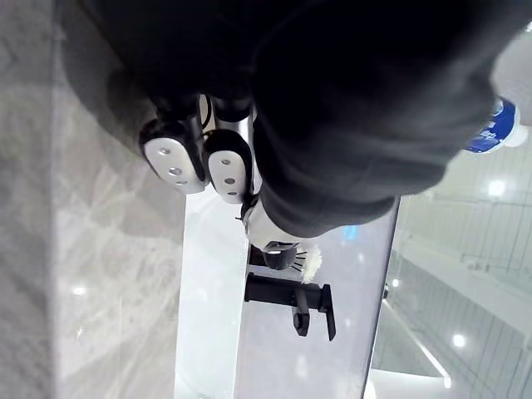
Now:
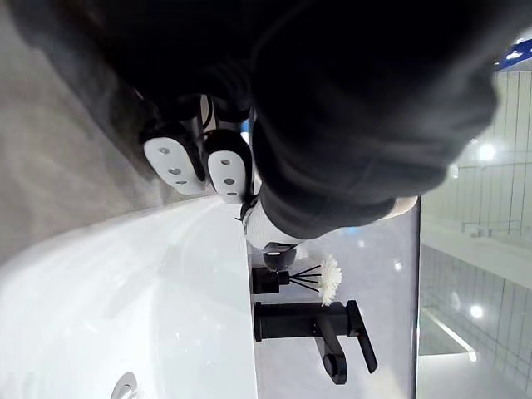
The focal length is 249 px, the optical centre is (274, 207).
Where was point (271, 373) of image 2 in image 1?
[251, 333]
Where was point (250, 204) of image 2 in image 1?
on the gripper
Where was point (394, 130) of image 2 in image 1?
on the gripper
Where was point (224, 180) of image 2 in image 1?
on the gripper
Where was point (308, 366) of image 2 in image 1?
[282, 333]
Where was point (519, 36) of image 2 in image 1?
on the gripper
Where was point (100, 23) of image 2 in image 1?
on the gripper
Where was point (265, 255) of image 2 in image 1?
on the gripper
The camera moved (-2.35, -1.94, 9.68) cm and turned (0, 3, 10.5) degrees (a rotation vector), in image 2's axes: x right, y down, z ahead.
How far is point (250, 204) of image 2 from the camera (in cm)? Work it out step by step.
In image 1: it moves with the camera, so can't triangulate
Depth ≈ 11.7 cm
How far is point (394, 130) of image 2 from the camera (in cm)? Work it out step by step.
In image 1: it moves with the camera, so can't triangulate
Depth ≈ 5.8 cm
